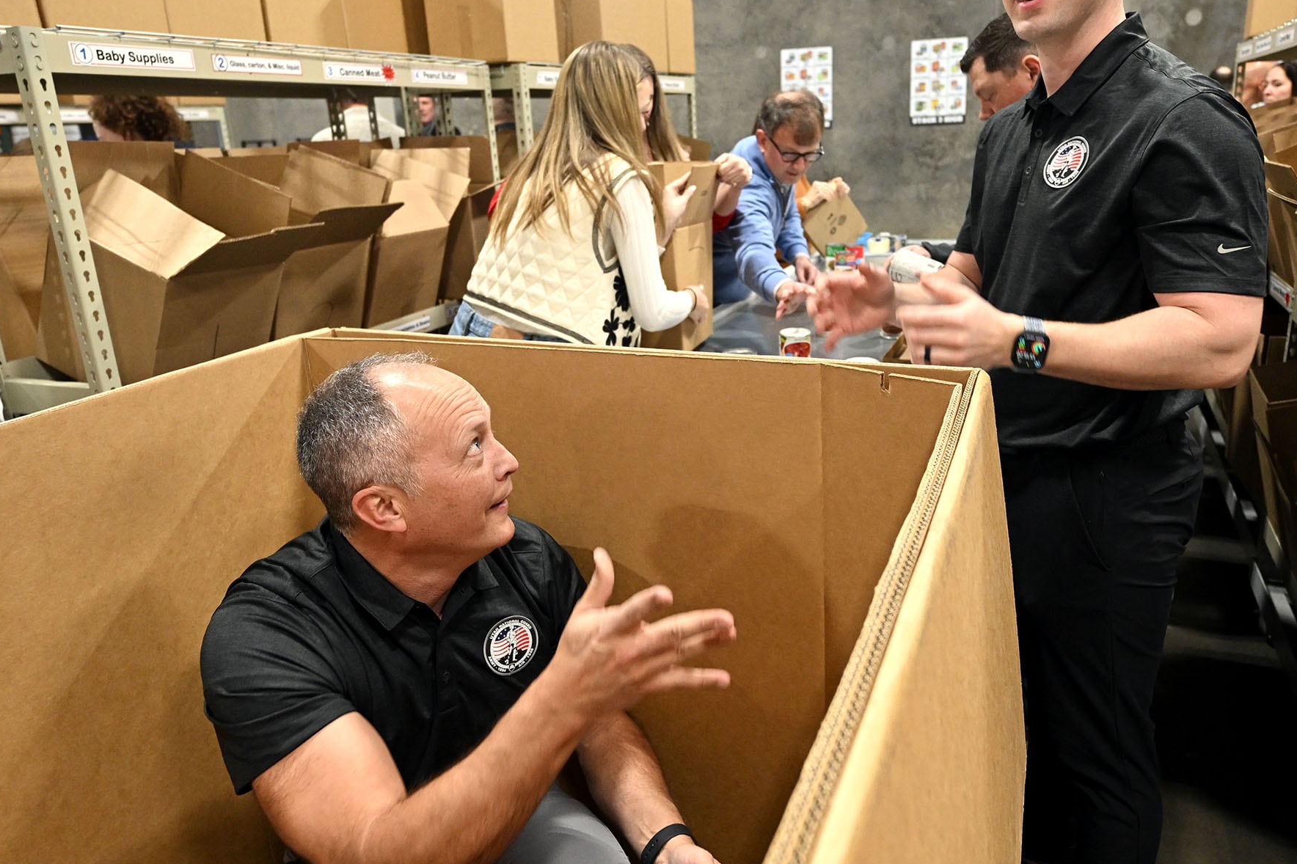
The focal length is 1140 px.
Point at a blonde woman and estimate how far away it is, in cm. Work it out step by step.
Position in the image: (579, 224)
Edges: (559, 341), (607, 42)
Size in pixels = sqrt((607 - 559)^2 + (341 - 42)^2) = 303 px
Real size: about 72.3 cm
Depth = focal length * real size / size in pixels = 1140 * 72.3 / 303 = 272.0 cm
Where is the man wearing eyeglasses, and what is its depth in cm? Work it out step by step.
Position in the image: (770, 207)
Edges: (744, 299), (794, 92)
Size in pixels = sqrt((794 - 744)^2 + (299 - 92)^2) = 213 px
Real size: about 70.3 cm
Depth = focal length * real size / size in pixels = 1140 * 70.3 / 213 = 376.3 cm
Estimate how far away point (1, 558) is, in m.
1.644
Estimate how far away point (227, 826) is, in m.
1.988
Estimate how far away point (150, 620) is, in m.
1.849
